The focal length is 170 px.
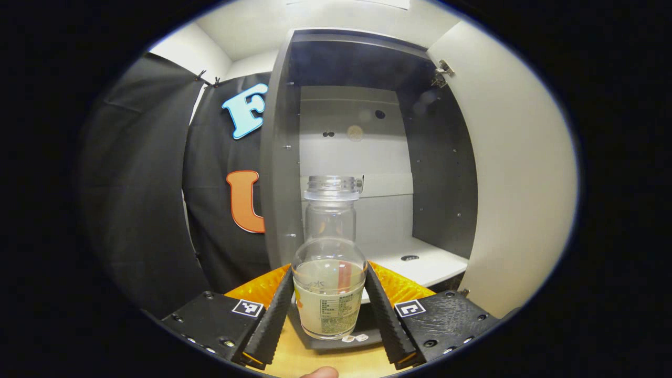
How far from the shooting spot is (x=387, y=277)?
0.353ft

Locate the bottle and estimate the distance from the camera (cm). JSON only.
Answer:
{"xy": [329, 286], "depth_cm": 9.4}

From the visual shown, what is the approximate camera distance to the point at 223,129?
2.108ft

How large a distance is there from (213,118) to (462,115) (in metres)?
1.010

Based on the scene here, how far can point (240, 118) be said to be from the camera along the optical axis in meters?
0.657

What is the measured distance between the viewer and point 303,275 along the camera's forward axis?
0.330 ft

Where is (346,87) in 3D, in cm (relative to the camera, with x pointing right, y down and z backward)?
(4.3, -41.0, -48.4)

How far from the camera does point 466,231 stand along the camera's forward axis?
256mm

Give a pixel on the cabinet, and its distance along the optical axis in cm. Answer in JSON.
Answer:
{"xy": [440, 178], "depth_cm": 34.8}

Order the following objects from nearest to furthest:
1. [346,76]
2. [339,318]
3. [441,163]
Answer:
[339,318] < [441,163] < [346,76]

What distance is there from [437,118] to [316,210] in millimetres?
401

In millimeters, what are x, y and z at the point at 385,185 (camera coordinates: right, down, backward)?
(151, -19, -474)

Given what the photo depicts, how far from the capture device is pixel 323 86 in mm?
478

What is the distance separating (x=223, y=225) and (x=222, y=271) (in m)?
0.280

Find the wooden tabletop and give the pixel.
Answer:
(294, 362)

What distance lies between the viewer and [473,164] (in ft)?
0.774

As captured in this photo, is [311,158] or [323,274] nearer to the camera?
[323,274]

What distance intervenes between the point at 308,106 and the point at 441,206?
507 mm

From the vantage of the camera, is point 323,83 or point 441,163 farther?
point 323,83

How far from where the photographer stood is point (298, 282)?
102 millimetres
